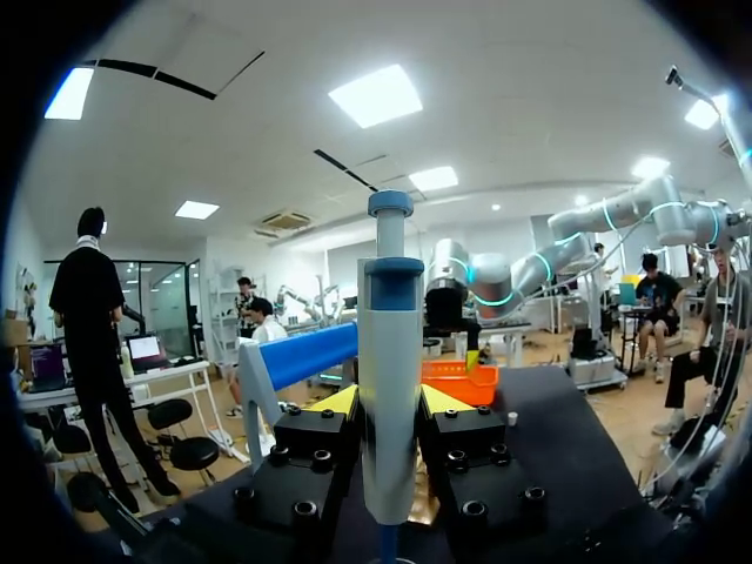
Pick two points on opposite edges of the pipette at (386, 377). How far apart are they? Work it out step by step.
Physical size: about 2.3 cm
Edges: (358, 377), (420, 377)
Apparent size = 420 - 358 = 62 px
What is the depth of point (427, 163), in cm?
277.0
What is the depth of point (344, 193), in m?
3.43
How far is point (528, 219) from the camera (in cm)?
467.5
